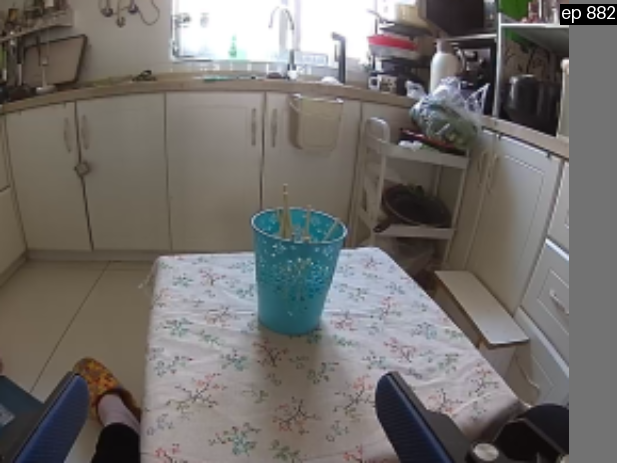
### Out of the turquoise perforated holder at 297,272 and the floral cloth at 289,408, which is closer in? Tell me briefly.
Should be the floral cloth.

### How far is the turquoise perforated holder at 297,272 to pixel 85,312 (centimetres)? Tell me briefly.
Close to 101.6cm.

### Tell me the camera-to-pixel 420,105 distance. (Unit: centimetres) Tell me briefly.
Pixel 420,105 sits about 115.3cm away.

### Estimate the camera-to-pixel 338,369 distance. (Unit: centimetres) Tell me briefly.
45.8cm or so.

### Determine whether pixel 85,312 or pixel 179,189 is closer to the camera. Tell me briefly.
That's pixel 85,312.

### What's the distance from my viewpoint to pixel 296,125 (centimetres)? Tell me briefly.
The camera is 121.6cm from pixel 296,125.

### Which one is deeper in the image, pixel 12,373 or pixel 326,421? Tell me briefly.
Farther: pixel 12,373

